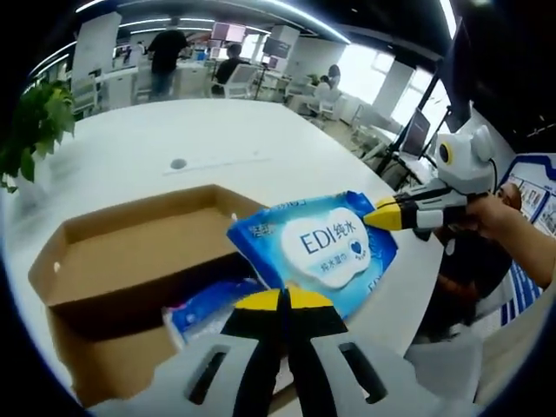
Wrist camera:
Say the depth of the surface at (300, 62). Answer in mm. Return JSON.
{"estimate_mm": 4625}
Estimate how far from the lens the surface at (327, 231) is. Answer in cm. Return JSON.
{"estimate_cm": 16.8}
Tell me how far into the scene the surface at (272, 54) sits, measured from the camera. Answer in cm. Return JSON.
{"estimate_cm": 259.8}
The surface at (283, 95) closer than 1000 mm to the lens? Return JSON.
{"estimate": false}
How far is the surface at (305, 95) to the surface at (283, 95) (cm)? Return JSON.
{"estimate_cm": 45.3}
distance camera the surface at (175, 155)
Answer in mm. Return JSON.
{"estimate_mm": 385}
